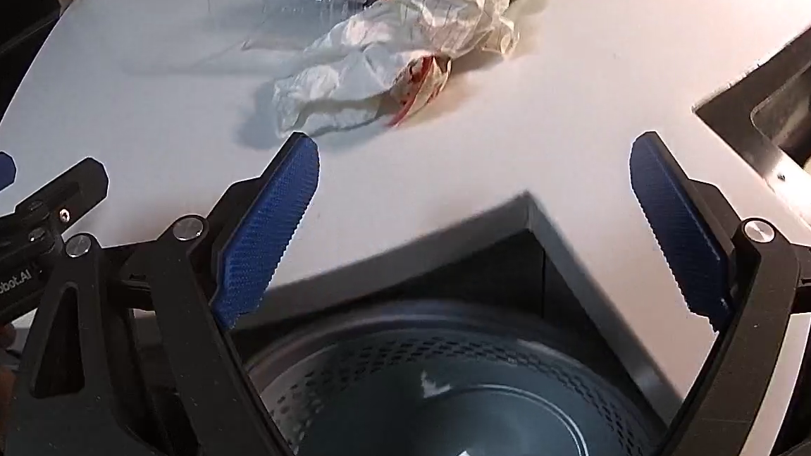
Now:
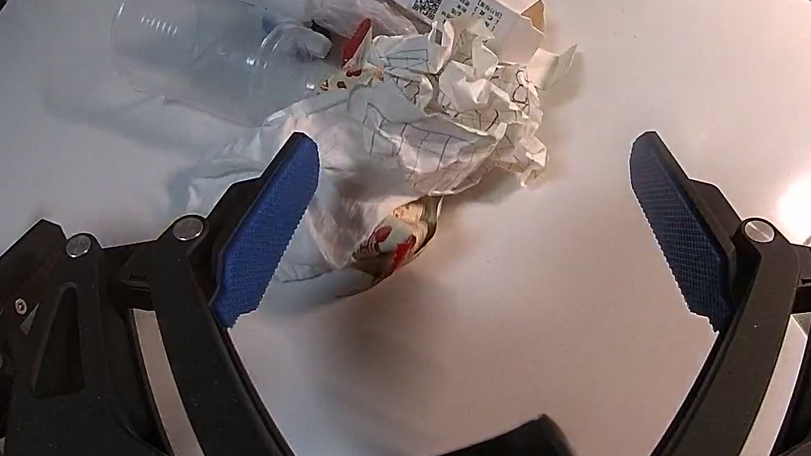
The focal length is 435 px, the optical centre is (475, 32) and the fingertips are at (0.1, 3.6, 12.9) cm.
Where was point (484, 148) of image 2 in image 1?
[473, 16]
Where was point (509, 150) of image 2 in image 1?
[489, 22]
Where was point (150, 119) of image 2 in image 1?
[231, 61]
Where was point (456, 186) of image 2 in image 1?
[459, 48]
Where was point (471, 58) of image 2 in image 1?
out of view
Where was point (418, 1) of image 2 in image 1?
out of view
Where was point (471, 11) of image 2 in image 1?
out of view
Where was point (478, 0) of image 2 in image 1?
out of view
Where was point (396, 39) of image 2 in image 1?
out of view
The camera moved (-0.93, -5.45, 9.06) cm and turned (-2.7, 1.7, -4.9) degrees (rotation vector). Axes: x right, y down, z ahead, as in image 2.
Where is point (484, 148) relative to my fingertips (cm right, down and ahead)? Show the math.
Match in image 1: (473, 16)
Lens distortion: small
Without the rotation = (473, 16) rotated by (2.7, -1.7, 4.9) degrees = (462, -5)
Parallax in y = -5 - 148 = -153 px
Pixels from centre = -5 - 32 = -37 px
Depth = (focal length * move down - pixels from centre * move ahead) / parallax = (435 * (-5.45) - (-37) * 9.06) / (-153) = (-2370.75 - (-335.22)) / (-153) = -2035.53 / (-153) = 13.3 cm
Right of the camera = (x - centre x) * depth / focal length = (484 - 475) * 13.3 / 435 = 0.3 cm
Down from the camera = (y - centre y) * depth / focal length = (148 - 32) * 13.3 / 435 = 3.5 cm
From the fingertips = (right, down, depth) - fingertips = (0.3, 3.5, 13.3) - (0.1, 3.6, 12.9) = (0.2, -0.1, 0.4) cm
Between the fingers? yes
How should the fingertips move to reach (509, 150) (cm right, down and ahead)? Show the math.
Match in image 1: (489, 22)
Lens distortion: small
Without the rotation = (489, 22) rotated by (2.7, -1.7, 4.9) degrees = (478, 2)
Parallax in y = 2 - 150 = -148 px
Pixels from centre = 2 - 32 = -30 px
Depth = (focal length * move down - pixels from centre * move ahead) / parallax = (435 * (-5.45) - (-30) * 9.06) / (-148) = (-2370.75 - (-271.8)) / (-148) = -2098.95 / (-148) = 14.2 cm
Right of the camera = (x - centre x) * depth / focal length = (509 - 475) * 14.2 / 435 = 1.1 cm
Down from the camera = (y - centre y) * depth / focal length = (150 - 32) * 14.2 / 435 = 3.9 cm
From the fingertips = (right, down, depth) - fingertips = (1.1, 3.9, 14.2) - (0.1, 3.6, 12.9) = (1.0, 0.3, 1.3) cm
Between the fingers? maybe
